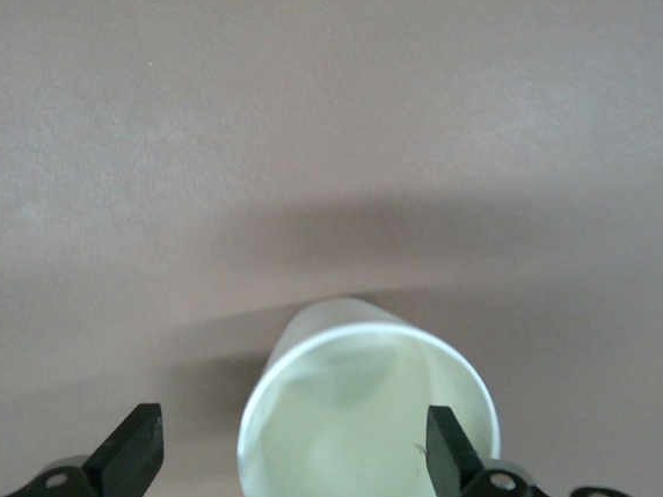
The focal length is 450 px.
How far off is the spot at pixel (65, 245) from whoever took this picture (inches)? 7.4in
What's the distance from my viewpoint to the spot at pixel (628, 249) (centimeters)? 21.8cm
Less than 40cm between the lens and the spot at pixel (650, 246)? Yes
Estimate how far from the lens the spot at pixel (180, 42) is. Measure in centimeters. 18.5cm
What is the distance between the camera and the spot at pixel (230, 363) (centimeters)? 20.2cm
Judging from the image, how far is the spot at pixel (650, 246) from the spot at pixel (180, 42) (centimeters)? 23.6cm
